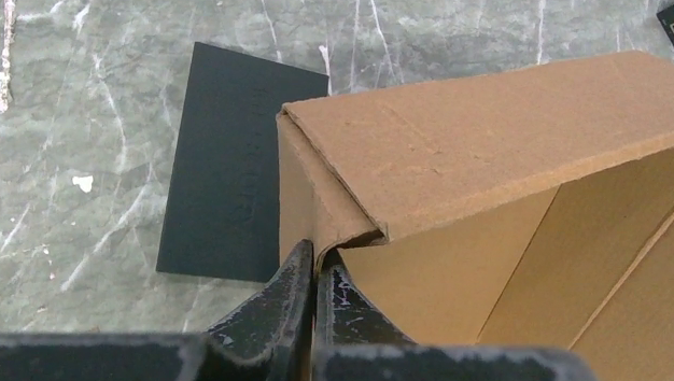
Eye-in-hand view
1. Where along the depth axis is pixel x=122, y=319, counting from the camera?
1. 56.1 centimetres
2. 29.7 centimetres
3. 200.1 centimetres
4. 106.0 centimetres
2
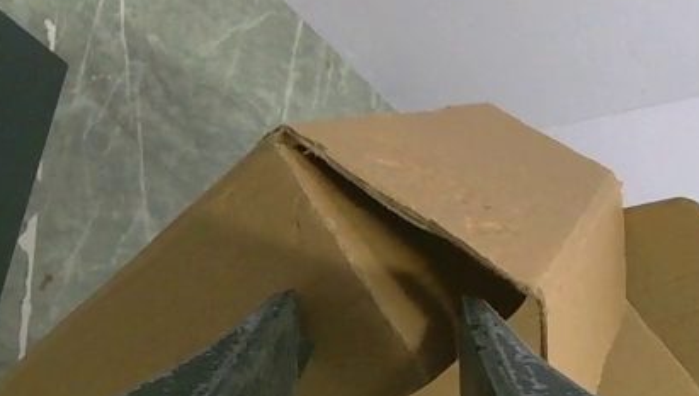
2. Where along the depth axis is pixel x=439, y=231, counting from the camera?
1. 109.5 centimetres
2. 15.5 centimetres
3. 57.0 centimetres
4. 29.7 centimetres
2
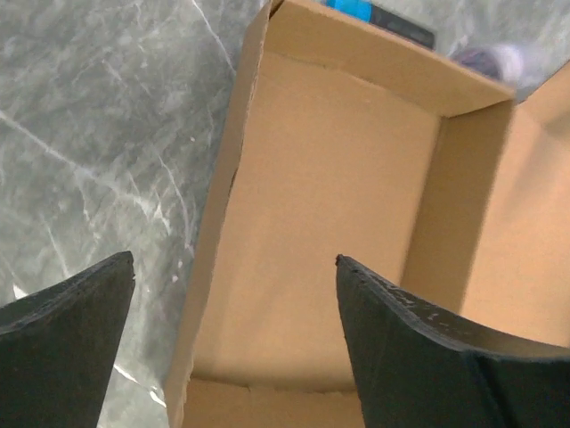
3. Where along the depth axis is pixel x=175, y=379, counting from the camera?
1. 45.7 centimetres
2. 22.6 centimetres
2
